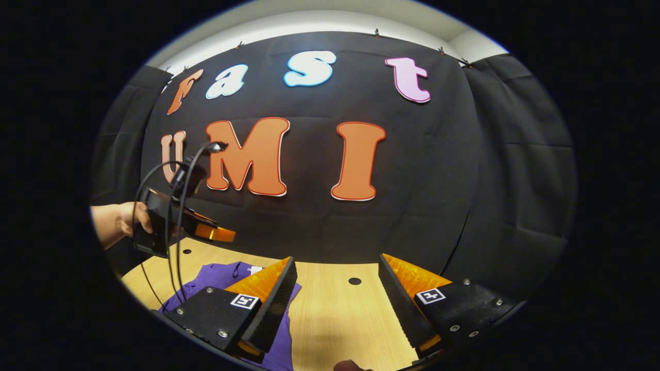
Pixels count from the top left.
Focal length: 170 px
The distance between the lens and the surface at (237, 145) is 48 centimeters.
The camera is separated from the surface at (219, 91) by 45 centimeters.
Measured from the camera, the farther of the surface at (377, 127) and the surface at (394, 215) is the surface at (394, 215).
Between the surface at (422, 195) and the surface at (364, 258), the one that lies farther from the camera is the surface at (364, 258).
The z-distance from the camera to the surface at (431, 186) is 55 centimeters.
